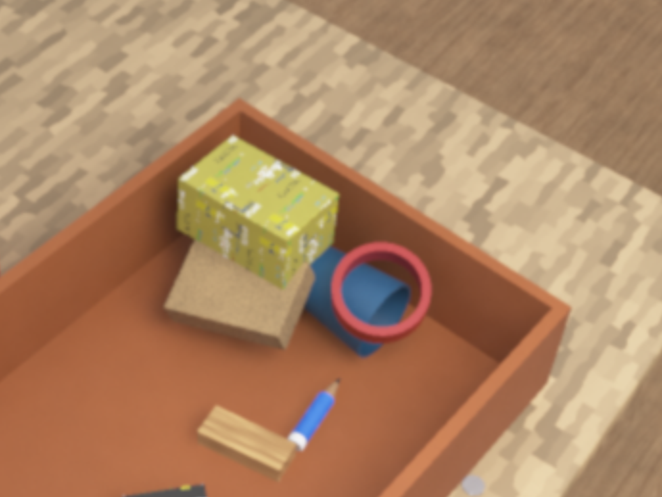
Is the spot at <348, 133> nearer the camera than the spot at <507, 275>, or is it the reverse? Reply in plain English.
The spot at <507, 275>.
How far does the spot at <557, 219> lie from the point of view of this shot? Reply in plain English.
Estimated at 1.56 m.
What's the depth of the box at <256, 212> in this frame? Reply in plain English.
Approximately 1.33 m.
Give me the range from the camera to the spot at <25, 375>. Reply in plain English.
1.37 m from the camera.
